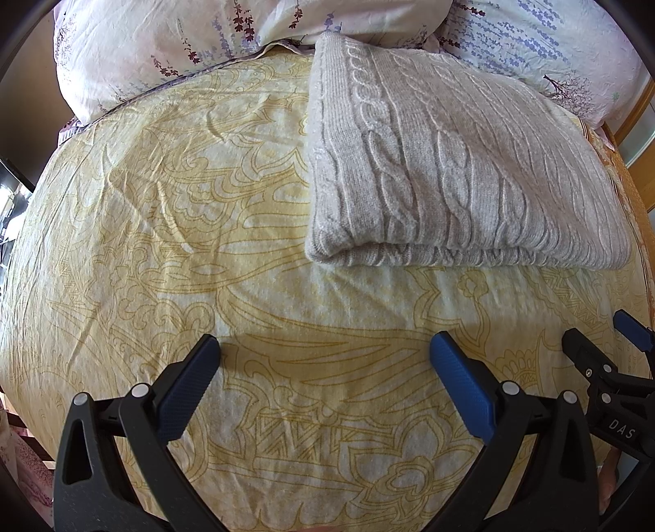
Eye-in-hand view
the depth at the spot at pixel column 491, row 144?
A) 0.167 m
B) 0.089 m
B

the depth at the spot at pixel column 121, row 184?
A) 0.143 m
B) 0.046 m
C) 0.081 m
A

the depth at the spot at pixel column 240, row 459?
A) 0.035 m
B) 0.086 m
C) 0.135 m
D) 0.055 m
B

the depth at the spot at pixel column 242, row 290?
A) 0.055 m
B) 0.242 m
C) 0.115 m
C

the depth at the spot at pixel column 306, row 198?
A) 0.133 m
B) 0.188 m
A

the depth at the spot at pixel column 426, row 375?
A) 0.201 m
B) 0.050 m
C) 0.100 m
C

